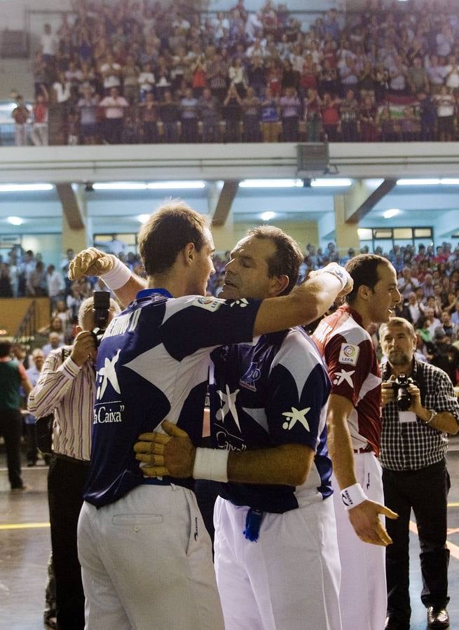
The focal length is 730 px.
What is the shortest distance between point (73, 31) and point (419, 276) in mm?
13911

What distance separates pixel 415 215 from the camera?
28672mm

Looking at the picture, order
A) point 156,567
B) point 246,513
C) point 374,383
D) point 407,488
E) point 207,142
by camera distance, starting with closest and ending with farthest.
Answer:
1. point 156,567
2. point 246,513
3. point 374,383
4. point 407,488
5. point 207,142

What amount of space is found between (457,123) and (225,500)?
2050 centimetres

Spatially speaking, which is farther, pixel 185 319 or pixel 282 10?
pixel 282 10

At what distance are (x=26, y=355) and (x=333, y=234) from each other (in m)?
13.3

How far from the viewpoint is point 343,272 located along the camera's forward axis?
2768mm

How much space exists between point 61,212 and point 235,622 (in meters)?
24.2

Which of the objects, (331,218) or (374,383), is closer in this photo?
(374,383)

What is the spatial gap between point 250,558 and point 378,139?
19603mm

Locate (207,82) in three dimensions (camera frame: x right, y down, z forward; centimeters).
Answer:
(-68, -704, 2191)

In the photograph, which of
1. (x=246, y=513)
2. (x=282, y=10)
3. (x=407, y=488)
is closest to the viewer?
(x=246, y=513)

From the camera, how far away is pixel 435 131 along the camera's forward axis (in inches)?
822

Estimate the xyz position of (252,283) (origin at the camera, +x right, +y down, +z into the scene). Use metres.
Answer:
(0.08, -0.11, 2.60)

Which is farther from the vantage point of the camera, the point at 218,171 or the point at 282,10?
the point at 282,10

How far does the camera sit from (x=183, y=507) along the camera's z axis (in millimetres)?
2100

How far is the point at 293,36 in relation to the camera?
24250 mm

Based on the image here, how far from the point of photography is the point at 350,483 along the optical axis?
2.75 metres

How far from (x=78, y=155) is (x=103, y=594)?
735 inches

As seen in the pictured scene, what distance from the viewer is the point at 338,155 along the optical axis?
20234mm

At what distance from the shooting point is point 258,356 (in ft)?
8.09

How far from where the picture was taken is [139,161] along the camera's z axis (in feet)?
65.1

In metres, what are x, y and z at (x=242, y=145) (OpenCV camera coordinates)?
(0.37, -4.68, 20.06)
